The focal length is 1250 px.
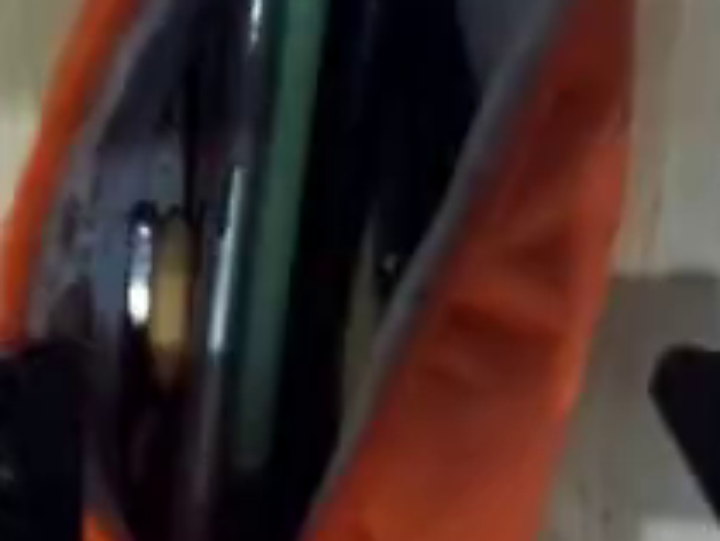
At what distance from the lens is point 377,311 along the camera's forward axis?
26.6cm

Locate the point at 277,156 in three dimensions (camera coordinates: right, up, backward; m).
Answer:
(-0.017, 0.023, -0.254)

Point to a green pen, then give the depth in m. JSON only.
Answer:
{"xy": [294, 198], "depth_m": 0.256}

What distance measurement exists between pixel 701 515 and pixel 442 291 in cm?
12.2

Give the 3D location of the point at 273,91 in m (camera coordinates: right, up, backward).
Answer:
(-0.017, 0.036, -0.253)

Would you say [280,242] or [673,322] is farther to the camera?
[673,322]

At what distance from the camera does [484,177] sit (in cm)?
22.9

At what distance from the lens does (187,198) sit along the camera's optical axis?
25.4 centimetres

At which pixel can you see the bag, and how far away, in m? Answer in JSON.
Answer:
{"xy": [508, 339], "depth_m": 0.237}

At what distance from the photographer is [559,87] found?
0.231 m

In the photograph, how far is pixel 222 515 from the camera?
0.254 m

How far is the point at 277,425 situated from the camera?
0.258 meters

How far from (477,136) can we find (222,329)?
62 millimetres

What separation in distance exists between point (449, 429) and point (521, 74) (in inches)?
2.51

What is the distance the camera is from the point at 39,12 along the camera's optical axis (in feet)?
0.962

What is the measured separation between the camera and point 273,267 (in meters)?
0.254
